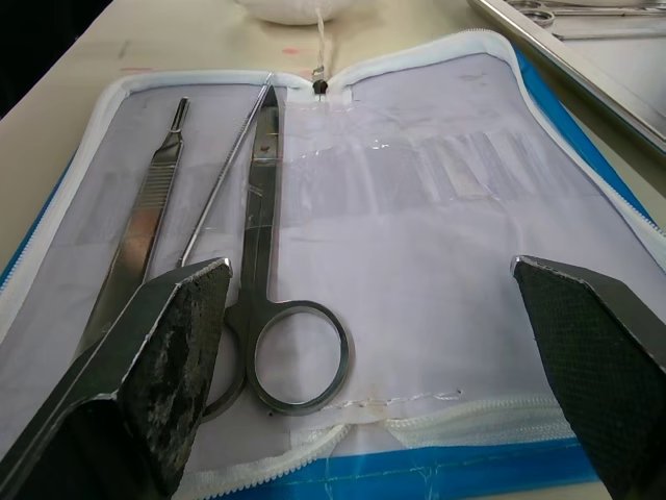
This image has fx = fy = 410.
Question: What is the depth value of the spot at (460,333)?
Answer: 9.5 centimetres

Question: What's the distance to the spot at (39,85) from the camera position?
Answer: 19.1 centimetres

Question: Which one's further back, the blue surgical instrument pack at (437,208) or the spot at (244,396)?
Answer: The blue surgical instrument pack at (437,208)

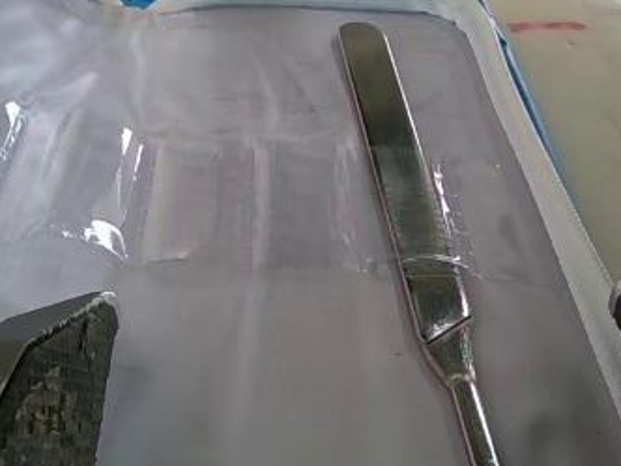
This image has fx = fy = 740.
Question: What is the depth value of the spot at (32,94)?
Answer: 13.5 centimetres

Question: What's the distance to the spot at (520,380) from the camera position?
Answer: 10.0 centimetres

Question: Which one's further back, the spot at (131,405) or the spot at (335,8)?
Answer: The spot at (335,8)

